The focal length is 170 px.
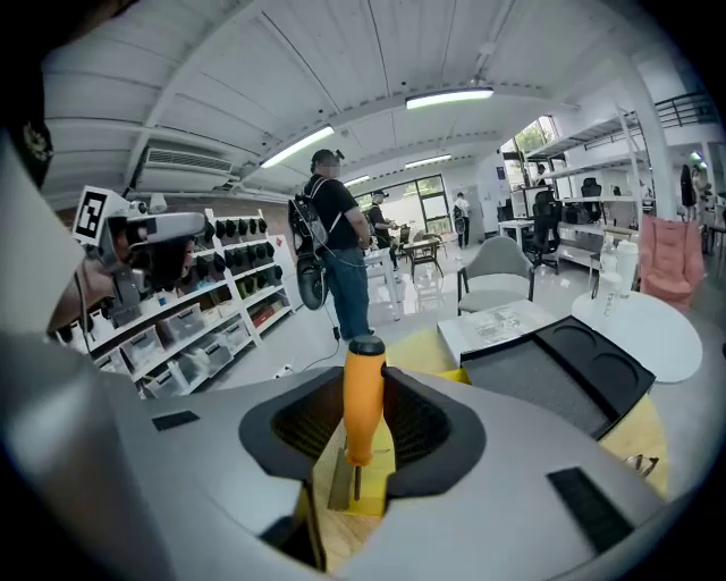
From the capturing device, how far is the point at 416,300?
2.43m

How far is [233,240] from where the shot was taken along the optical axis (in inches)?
87.41

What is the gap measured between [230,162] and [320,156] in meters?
1.96

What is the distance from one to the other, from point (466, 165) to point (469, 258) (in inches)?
129.91

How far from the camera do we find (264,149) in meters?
2.16

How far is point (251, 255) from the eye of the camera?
236.6 cm

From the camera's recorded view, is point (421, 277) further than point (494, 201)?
No

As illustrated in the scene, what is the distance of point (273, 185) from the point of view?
368.2cm

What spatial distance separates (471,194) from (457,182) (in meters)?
0.57

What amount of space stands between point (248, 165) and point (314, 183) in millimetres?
2533

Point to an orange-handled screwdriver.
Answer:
(363, 409)

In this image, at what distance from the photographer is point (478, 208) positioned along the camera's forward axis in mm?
4550

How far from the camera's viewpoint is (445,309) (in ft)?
6.53

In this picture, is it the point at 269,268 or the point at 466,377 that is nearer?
the point at 466,377

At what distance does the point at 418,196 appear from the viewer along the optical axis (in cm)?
471.3

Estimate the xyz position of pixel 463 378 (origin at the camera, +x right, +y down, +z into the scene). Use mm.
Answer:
(163, 155, 241)

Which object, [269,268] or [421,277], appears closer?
[269,268]

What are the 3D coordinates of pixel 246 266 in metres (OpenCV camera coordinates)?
(-1.832, -0.286, 2.351)
